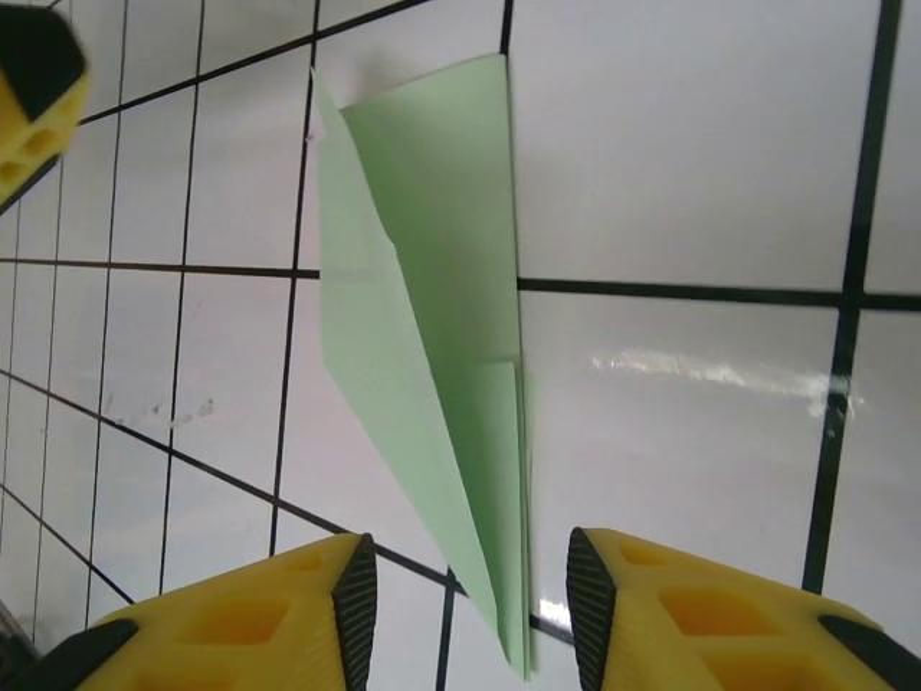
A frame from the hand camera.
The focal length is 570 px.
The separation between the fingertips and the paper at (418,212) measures 13.7 centimetres.
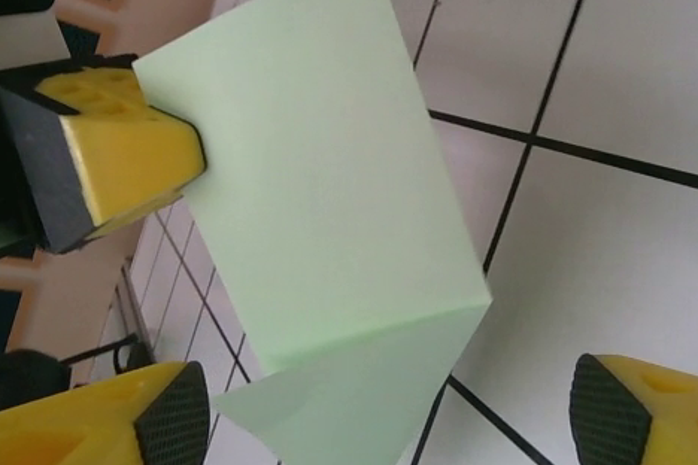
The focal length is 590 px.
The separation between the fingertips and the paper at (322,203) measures 7.6 centimetres.
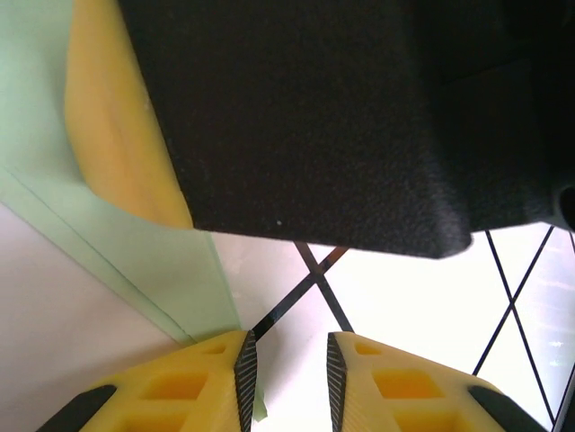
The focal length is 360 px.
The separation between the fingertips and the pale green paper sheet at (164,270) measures 3.8 centimetres.
